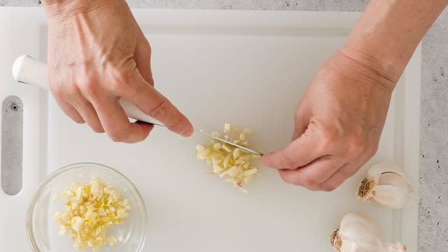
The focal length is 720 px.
Does the pile of minced garlic at 91,213 measure less than 100 millimeters from side to side? Yes or no?
yes
I'd like the real length of the knife at 41,81, please. Measure in millimeters. Leave out the unit.
216
Depth check: which is nearer the camera, the white plastic cutting board or the knife at 41,81?
knife
camera to the glass bowl distance pls
Measure in millimeters. Leave out the unit.
682
